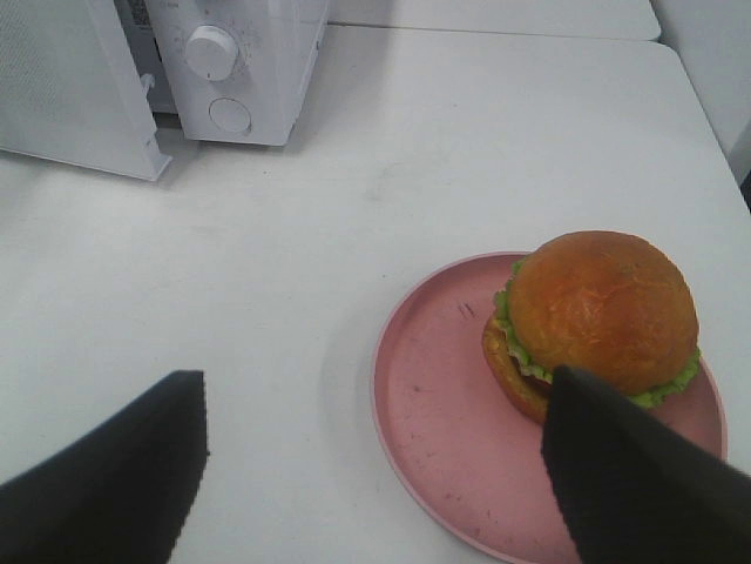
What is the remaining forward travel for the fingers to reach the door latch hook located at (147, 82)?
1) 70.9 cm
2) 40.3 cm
2)

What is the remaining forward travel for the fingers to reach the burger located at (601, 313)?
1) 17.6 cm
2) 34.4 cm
1)

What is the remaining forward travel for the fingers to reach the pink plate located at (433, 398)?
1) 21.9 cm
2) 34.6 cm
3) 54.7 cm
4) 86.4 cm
1)

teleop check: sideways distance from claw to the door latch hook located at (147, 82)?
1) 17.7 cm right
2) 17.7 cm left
2)

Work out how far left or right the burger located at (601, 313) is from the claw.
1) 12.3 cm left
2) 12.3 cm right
2)

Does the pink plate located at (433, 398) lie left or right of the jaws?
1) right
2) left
1)

